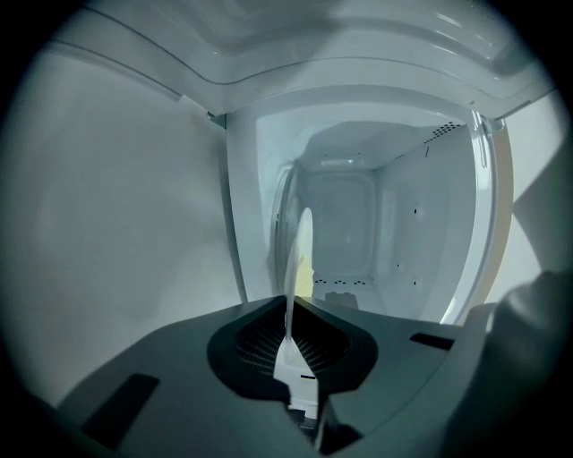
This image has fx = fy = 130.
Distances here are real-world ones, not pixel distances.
Question: Distance of the point at (200,153) relative to the point at (346,319)? No need to be exact. Reply in plain English.
Answer: The vector from the point at (346,319) to the point at (200,153) has a length of 17 centimeters.

Question: I want to know how far the point at (358,325) is from the camera. No need to be exact. Reply in plain English.
Answer: Looking through the camera, the point at (358,325) is about 6 centimeters away.

Question: What's the z-distance of the point at (409,211) from the camera? No need to be exact. Reply in plain English.
Answer: The z-distance from the camera to the point at (409,211) is 18 centimeters.

Question: Depth reading at the point at (200,153)? No need to be exact. Reply in plain English.
Answer: The scene depth at the point at (200,153) is 10 centimeters.

